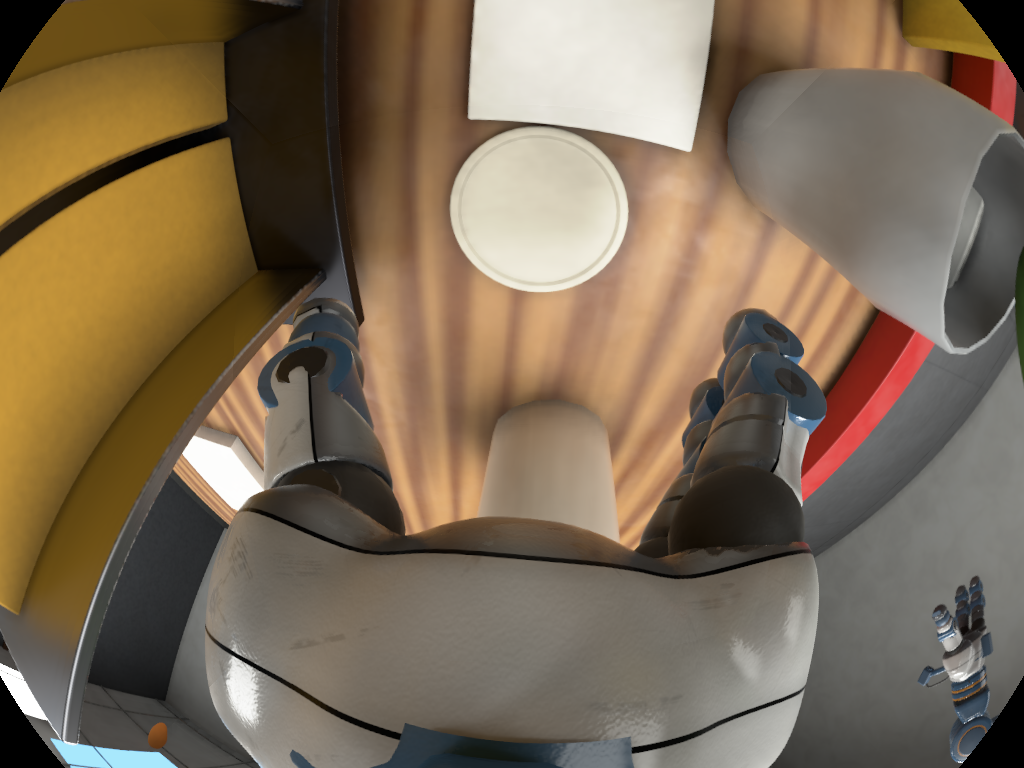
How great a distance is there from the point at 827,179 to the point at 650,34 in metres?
0.11

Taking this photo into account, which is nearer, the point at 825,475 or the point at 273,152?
the point at 273,152

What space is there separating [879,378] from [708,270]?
7.65 inches

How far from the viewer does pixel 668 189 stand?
173mm

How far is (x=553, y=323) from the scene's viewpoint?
0.25 meters

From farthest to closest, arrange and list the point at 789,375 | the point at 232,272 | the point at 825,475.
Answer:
the point at 825,475 → the point at 232,272 → the point at 789,375

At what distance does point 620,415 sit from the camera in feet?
1.00

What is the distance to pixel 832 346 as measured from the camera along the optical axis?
22.3 centimetres

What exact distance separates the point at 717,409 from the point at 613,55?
17.0 cm

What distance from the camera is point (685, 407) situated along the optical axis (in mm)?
290

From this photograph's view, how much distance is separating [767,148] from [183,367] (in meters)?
0.29

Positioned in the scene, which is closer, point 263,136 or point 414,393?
point 263,136

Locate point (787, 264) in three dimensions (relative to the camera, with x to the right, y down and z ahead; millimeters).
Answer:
(194, -84, 188)

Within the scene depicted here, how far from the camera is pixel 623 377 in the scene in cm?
27.4

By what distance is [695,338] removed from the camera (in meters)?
0.24

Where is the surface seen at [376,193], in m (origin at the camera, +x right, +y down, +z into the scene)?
(-0.086, -0.120, 0.191)

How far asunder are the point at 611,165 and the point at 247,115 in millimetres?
204

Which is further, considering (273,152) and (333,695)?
(273,152)

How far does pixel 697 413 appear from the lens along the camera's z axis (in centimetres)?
10.9

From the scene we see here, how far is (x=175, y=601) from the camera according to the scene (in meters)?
2.49

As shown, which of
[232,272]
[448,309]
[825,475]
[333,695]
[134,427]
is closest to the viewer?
[333,695]

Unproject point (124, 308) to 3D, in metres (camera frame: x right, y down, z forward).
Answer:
(-0.171, -0.033, 0.086)

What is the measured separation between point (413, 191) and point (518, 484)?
0.21 metres
